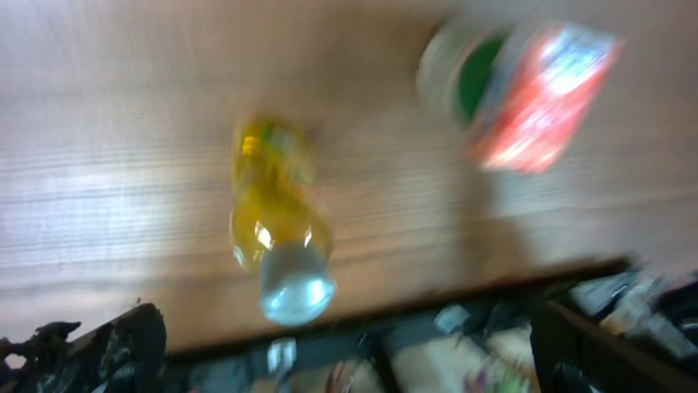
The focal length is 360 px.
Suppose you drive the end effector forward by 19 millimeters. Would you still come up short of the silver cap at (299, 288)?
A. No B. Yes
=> B
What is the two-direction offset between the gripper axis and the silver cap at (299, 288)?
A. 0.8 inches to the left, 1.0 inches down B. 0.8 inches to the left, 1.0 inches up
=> A
